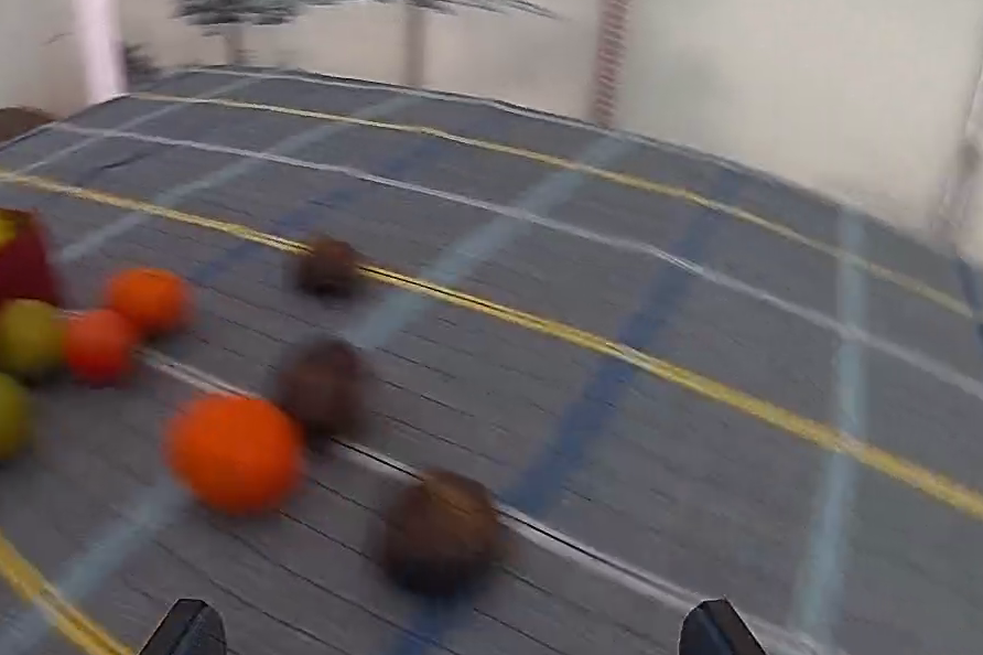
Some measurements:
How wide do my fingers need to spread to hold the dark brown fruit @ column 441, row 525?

approximately 3.8 centimetres

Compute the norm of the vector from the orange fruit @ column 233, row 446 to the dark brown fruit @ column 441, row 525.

approximately 6.9 centimetres

